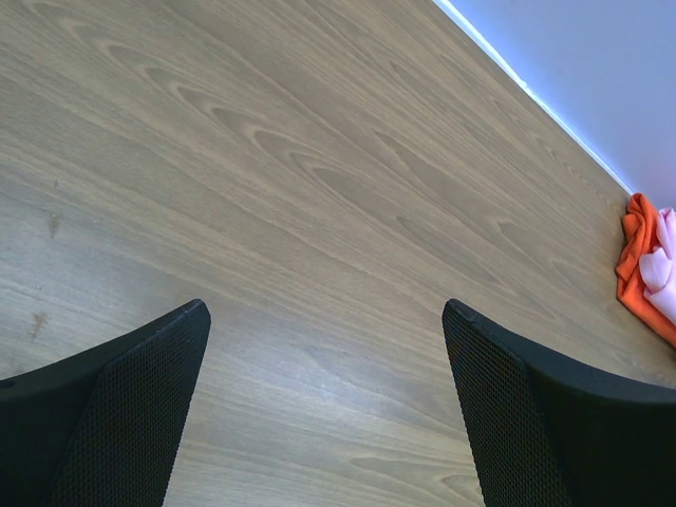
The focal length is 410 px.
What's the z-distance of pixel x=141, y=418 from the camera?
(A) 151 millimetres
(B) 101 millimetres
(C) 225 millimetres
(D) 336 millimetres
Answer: B
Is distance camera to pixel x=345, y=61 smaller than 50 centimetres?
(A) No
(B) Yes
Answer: B
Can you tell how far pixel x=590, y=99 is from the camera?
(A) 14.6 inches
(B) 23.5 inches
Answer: B
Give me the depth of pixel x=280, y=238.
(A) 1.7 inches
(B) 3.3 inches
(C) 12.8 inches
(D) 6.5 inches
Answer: C
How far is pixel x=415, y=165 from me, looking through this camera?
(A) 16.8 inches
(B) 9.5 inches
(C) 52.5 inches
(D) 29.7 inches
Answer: A
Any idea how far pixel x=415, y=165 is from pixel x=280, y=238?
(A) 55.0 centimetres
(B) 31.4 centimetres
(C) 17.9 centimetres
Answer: C
